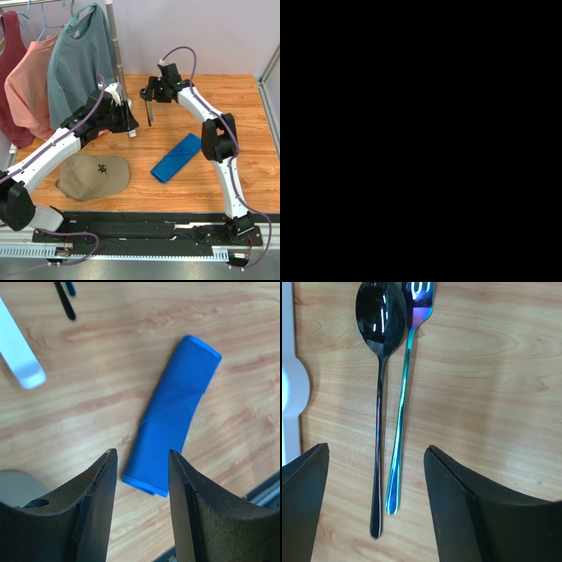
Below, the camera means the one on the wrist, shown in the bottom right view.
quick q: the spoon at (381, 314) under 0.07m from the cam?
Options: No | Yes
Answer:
No
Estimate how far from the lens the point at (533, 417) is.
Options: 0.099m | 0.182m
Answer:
0.182m
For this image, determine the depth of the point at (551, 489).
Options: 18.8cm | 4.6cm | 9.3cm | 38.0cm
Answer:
18.8cm
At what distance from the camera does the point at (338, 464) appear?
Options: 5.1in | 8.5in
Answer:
8.5in
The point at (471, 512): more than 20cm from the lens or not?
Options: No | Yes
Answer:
No
